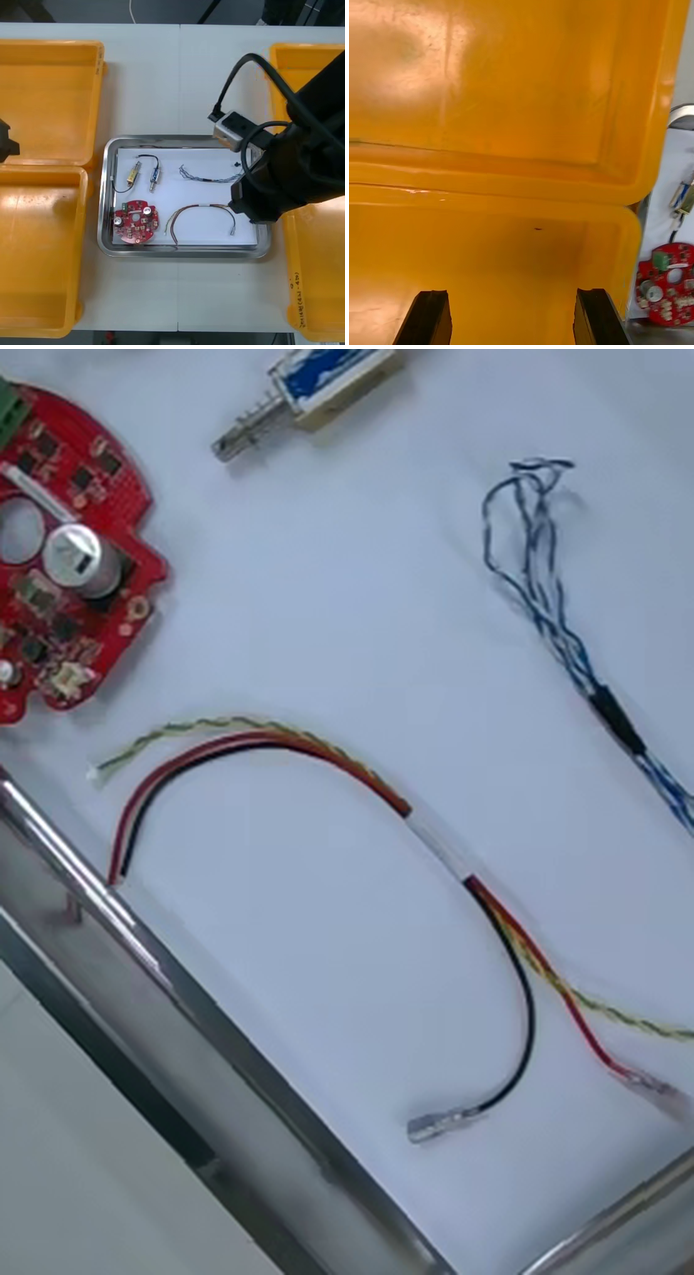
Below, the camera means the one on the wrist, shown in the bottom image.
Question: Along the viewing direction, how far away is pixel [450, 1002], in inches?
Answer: 10.6 inches

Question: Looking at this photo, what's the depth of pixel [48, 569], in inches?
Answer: 10.2 inches

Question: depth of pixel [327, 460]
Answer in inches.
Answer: 10.4 inches

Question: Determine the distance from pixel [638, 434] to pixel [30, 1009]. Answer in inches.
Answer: 9.3 inches

